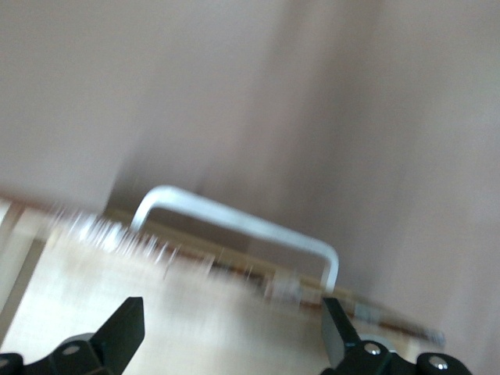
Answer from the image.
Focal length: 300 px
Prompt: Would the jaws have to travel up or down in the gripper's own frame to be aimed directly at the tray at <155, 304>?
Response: Down.

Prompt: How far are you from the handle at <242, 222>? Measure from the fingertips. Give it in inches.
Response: Approx. 8.8 inches.

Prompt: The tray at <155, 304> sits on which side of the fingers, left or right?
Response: Left.

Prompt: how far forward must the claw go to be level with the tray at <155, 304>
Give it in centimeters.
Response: Approx. 8.4 centimeters.

